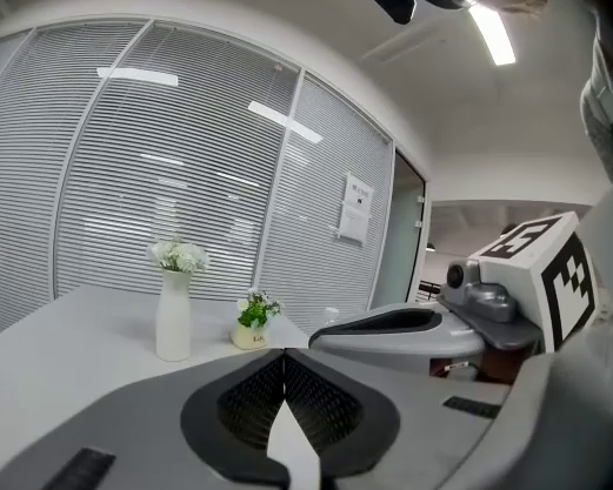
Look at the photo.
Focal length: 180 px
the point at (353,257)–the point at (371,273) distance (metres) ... 0.308
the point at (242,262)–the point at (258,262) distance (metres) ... 0.087
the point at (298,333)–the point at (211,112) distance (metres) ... 1.224
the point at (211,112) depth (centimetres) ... 77.1
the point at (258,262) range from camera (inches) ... 38.3
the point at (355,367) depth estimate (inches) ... 3.0
